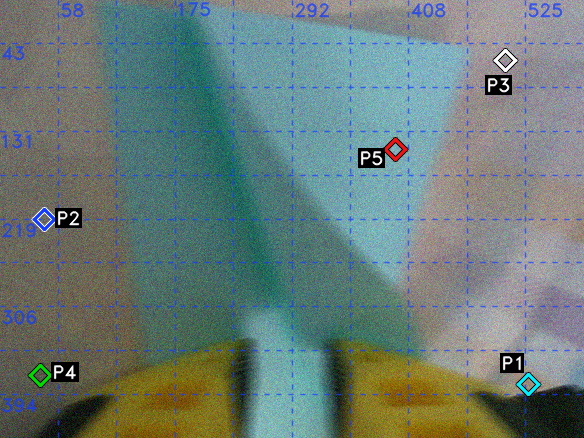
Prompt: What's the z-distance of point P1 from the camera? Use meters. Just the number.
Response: 0.680

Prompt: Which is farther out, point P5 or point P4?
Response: point P5

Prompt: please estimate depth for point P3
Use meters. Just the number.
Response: 0.141

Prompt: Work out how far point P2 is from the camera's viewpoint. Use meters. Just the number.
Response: 0.051

